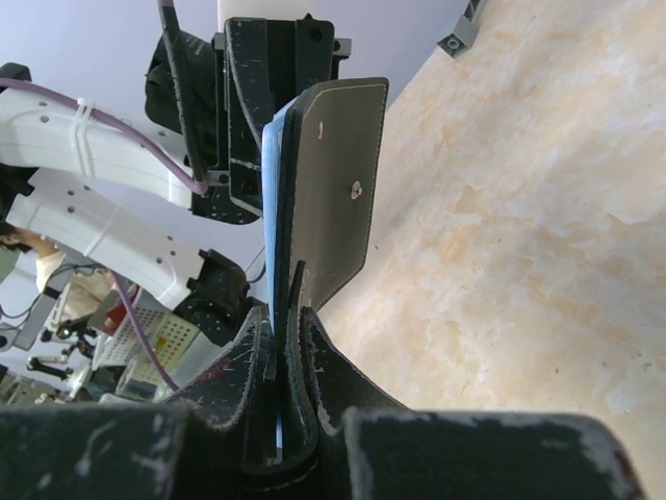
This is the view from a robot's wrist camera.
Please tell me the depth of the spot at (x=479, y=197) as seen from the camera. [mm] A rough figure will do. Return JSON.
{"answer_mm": 400}
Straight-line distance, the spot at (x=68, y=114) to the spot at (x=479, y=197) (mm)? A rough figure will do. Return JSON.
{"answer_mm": 359}
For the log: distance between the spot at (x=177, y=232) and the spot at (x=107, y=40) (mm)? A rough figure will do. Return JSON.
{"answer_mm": 341}
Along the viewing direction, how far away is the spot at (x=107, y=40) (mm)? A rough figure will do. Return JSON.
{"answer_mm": 641}
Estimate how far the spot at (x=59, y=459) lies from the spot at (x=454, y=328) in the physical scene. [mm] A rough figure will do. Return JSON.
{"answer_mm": 339}
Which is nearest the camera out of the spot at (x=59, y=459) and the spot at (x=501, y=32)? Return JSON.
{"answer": "spot at (x=59, y=459)"}
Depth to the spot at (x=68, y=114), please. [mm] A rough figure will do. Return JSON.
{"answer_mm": 365}
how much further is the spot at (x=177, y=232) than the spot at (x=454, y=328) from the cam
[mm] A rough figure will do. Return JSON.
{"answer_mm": 486}
